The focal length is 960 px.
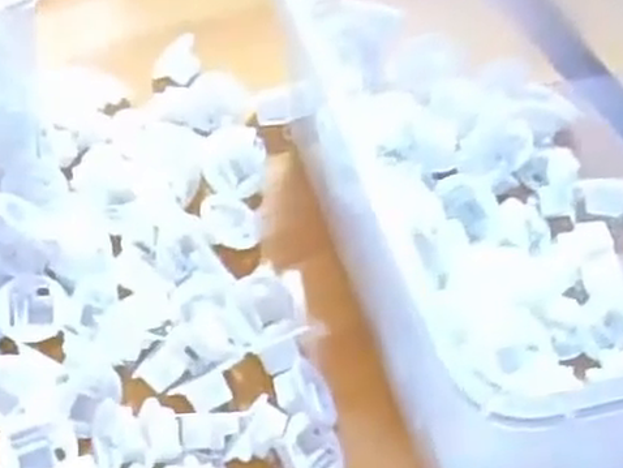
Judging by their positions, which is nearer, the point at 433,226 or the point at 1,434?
the point at 1,434

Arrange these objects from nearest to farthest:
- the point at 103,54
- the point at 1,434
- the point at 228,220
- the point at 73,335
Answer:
1. the point at 1,434
2. the point at 73,335
3. the point at 228,220
4. the point at 103,54

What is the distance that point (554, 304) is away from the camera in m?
0.444

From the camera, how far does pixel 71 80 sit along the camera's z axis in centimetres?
54.6

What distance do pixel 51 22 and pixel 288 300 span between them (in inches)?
9.78

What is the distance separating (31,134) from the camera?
18.68 inches

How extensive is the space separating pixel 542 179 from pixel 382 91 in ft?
0.313

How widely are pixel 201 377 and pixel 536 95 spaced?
249 millimetres

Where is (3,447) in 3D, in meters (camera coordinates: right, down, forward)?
(-0.127, 0.088, 0.384)

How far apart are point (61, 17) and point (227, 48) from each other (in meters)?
0.103

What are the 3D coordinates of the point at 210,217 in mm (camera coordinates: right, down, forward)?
(-51, -9, 479)

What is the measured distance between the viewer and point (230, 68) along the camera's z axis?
0.570 metres

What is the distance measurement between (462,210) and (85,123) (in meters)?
0.204

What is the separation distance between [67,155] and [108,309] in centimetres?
9.5

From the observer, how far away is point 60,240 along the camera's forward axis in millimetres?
441

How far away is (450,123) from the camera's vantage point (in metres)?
0.486

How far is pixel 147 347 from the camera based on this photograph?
438mm

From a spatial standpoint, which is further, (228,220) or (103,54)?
(103,54)

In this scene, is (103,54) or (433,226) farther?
(103,54)

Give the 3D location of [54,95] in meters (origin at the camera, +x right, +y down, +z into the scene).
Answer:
(-0.142, -0.077, 0.525)

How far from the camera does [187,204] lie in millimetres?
485

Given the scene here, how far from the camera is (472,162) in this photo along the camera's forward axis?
1.552 feet

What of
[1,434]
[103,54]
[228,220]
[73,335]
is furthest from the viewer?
[103,54]
